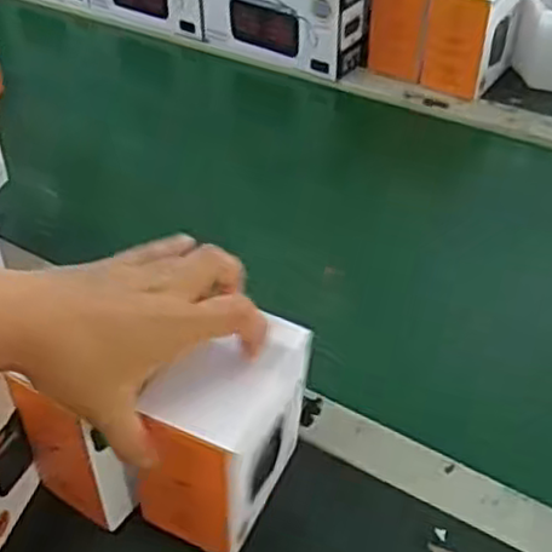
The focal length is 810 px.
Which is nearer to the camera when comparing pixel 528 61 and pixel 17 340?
pixel 17 340

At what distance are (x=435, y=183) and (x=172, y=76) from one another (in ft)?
1.195

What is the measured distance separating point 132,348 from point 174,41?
26.67 inches

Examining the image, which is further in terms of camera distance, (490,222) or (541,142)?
(490,222)

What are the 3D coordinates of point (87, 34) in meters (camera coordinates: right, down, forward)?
(-0.254, -0.326, 1.069)

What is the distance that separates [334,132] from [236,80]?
0.472ft

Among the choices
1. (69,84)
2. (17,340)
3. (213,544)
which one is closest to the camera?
(17,340)

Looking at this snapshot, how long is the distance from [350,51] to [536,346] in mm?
400

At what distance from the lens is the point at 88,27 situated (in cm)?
106.0

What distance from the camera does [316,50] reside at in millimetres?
880

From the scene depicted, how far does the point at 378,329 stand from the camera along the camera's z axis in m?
1.017

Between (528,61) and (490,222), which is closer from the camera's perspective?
(528,61)

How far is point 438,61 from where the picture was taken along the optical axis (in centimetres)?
84.9

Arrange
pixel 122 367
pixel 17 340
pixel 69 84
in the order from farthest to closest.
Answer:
1. pixel 69 84
2. pixel 122 367
3. pixel 17 340

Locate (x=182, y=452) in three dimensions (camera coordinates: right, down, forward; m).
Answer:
(-0.051, 0.094, 0.431)

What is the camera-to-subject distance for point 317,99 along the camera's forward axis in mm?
912

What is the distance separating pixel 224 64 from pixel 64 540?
2.127ft

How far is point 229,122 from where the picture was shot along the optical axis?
102.5cm

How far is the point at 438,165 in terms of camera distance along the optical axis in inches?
37.28

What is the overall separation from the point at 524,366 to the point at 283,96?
0.422 meters

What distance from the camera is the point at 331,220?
99.1cm

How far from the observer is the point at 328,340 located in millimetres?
1038

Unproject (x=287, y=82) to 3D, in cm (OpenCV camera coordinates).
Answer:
(1.2, -22.2, 92.9)
